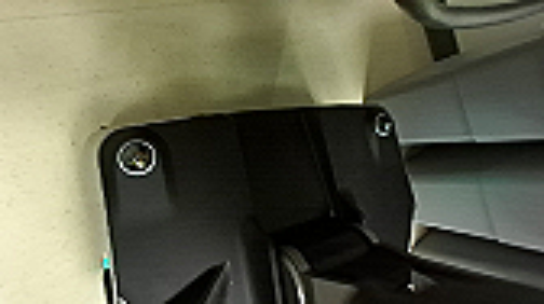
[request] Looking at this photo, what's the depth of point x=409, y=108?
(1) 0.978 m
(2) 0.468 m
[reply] 1
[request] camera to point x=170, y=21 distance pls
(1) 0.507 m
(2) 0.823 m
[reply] 2
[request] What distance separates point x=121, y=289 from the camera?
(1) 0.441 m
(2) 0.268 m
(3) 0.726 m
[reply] 1
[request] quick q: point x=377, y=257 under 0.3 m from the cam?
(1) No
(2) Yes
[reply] 1
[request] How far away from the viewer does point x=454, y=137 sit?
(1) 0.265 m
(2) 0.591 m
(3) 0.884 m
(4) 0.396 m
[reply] 3
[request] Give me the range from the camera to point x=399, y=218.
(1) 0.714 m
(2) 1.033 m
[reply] 1
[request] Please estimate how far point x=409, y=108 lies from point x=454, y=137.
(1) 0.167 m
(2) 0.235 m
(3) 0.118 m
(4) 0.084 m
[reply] 1
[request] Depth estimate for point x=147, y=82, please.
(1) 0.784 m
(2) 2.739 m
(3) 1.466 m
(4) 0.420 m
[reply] 1
